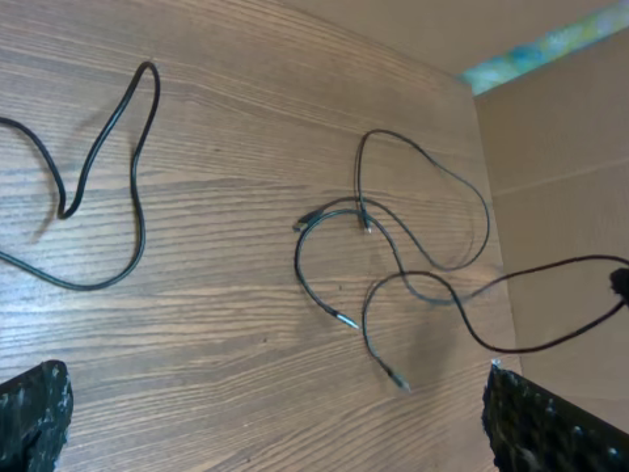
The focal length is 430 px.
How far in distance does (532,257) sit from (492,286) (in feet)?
0.315

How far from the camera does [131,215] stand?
38.9cm

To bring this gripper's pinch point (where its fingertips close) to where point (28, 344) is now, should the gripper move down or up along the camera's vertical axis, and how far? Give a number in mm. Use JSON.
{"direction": "down", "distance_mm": 51}

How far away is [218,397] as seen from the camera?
416 mm

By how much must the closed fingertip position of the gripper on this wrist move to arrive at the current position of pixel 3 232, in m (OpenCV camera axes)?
(-0.238, -0.036, 0.223)

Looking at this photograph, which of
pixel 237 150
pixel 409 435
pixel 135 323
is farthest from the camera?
pixel 409 435

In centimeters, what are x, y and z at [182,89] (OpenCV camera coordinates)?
(-14.2, -15.7, 44.9)

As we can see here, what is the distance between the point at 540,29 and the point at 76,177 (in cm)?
75.7

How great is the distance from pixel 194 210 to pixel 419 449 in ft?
1.492

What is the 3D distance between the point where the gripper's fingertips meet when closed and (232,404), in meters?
0.365

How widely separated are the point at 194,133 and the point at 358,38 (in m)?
0.359

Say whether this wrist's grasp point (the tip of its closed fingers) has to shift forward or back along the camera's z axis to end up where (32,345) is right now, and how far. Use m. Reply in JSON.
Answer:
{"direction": "forward", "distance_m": 0.223}

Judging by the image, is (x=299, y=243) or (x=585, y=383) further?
(x=585, y=383)

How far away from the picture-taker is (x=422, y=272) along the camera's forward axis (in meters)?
0.679

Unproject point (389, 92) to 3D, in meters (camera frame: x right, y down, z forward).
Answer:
(0.122, -0.235, 0.707)

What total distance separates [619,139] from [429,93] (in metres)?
0.316

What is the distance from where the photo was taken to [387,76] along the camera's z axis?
0.709 m

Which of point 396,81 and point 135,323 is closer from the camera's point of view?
point 135,323

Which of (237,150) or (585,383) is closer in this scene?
(237,150)

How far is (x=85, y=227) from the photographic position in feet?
1.181

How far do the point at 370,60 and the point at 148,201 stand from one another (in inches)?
17.67

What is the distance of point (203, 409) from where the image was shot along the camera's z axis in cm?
40.4

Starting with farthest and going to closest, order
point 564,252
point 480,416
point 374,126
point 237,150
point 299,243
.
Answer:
point 564,252 > point 480,416 > point 374,126 > point 299,243 > point 237,150

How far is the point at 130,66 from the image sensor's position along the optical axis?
414 millimetres

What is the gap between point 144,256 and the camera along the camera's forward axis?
391 mm

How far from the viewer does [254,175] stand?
1.621 feet

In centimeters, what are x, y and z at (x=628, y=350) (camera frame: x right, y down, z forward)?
(50.5, 18.5, 71.7)
